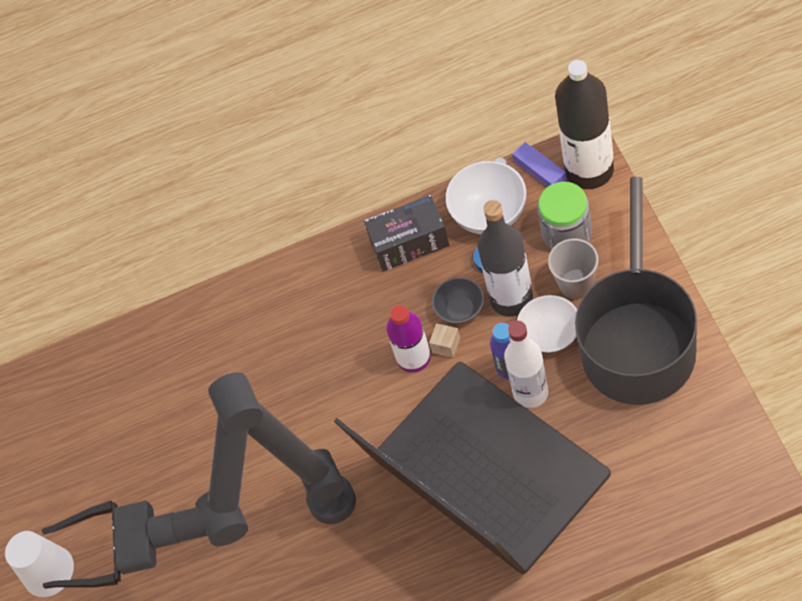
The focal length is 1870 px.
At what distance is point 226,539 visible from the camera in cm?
280.4

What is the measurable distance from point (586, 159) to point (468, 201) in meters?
0.235

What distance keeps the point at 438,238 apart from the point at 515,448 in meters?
0.422

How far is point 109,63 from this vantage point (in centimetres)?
442.3

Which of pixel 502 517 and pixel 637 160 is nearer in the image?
pixel 502 517

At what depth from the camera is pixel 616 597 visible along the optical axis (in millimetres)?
3602

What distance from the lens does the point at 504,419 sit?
10.296 ft

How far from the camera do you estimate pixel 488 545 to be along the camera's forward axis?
9.679 ft

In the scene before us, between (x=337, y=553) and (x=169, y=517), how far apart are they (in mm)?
375

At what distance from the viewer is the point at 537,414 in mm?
3147

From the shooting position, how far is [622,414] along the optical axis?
3.123 meters

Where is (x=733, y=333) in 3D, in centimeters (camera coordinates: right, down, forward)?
(68.1, 6.8, 383.4)

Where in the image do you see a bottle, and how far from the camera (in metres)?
(525, 367), 3.029 metres

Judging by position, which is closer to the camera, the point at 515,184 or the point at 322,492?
the point at 322,492

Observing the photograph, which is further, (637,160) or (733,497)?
(637,160)

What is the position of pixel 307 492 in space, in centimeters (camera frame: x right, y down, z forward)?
(-15.2, 30.9, 301.6)

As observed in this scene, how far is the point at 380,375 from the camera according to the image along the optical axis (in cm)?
322.8

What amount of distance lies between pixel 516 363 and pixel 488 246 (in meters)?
0.201
